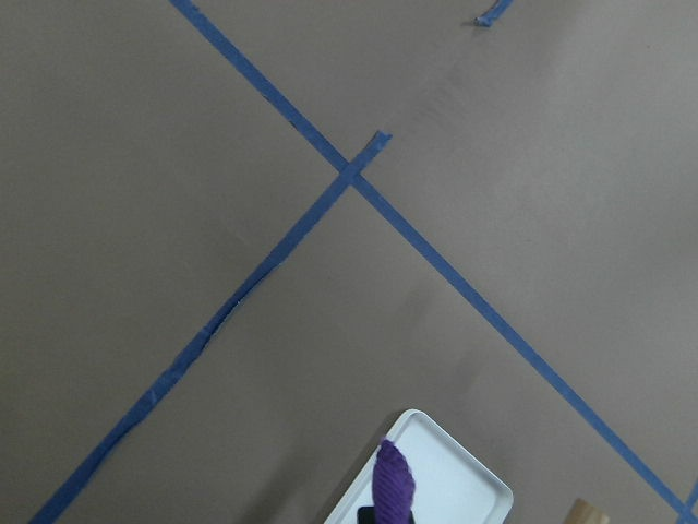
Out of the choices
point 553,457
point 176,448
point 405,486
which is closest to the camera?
point 405,486

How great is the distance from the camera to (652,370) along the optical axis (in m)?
0.42

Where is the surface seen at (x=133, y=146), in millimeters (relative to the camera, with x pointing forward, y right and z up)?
(292, -124, 68)

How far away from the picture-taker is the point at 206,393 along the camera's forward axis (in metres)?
0.30

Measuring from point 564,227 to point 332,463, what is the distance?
0.817 ft

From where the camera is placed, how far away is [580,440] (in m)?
0.39

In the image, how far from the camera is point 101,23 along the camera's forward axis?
0.29 m

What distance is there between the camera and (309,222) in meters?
0.33

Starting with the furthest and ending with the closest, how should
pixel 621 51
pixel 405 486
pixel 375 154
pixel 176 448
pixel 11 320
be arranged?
1. pixel 621 51
2. pixel 375 154
3. pixel 176 448
4. pixel 11 320
5. pixel 405 486

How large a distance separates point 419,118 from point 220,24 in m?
0.14

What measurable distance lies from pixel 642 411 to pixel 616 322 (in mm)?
78

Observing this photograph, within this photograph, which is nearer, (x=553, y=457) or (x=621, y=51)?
(x=553, y=457)

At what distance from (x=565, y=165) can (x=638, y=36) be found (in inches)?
5.78

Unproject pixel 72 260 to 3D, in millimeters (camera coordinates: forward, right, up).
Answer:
(278, -152, 3)

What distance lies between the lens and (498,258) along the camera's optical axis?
14.78 inches

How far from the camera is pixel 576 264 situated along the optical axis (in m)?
0.40

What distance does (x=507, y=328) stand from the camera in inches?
14.77

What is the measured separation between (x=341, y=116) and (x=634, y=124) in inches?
10.40

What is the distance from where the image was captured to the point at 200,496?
11.59 inches

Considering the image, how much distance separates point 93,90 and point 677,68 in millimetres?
475

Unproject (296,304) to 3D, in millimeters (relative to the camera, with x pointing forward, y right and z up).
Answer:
(320, -34, -25)

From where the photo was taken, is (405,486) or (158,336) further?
(158,336)

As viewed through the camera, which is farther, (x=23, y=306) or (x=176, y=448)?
(x=176, y=448)
